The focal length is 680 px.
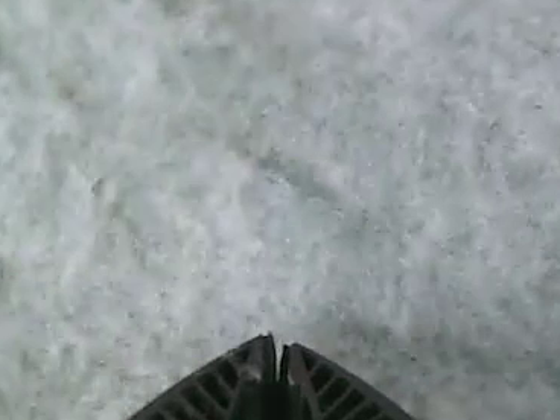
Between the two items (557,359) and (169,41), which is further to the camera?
(169,41)

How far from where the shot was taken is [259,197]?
0.472 feet

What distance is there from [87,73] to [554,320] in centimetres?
11.1

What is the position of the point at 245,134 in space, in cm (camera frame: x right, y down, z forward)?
(-0.7, -1.6, 14.7)

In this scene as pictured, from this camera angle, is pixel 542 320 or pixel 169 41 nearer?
pixel 542 320

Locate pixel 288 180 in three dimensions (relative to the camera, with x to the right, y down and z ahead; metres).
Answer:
(0.002, -0.006, 0.144)

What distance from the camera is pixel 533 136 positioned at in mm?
140

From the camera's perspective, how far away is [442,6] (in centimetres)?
14.7

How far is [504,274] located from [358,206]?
0.108 feet

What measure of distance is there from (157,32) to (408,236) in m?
0.070

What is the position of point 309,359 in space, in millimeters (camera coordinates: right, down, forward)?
(5, 27, 122)

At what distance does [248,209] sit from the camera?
0.144 m

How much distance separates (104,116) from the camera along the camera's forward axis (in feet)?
0.497

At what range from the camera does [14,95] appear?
0.155 meters

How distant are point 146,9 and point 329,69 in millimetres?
42

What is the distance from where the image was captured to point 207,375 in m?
0.115

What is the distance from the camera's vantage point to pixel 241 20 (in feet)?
0.499

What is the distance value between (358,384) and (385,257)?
0.034m

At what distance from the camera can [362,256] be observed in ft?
0.457

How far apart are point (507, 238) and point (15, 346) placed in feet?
0.339
